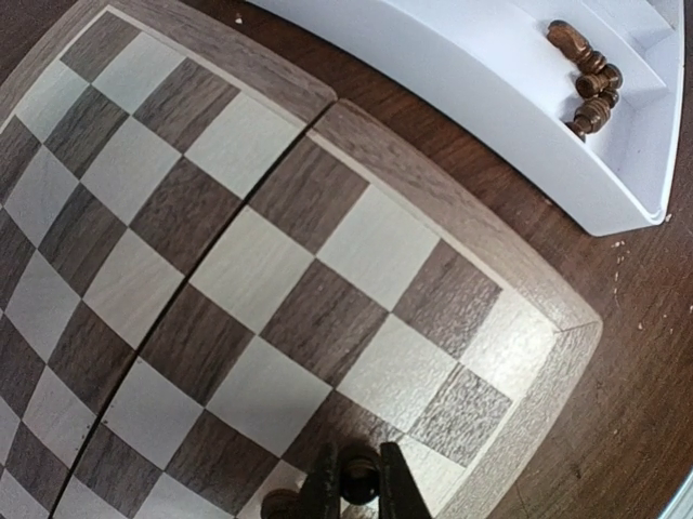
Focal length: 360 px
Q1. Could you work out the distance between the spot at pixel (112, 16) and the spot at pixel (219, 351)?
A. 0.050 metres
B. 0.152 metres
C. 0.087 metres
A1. B.

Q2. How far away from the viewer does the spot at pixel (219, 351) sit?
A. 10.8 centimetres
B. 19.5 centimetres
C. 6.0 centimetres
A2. A.

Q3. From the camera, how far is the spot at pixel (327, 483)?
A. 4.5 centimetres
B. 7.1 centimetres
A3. B.

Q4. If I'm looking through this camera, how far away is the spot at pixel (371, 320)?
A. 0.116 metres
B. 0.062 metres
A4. A.

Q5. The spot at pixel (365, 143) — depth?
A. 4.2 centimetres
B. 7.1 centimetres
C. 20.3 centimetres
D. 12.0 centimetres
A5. D.

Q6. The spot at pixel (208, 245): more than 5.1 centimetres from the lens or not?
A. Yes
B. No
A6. A.

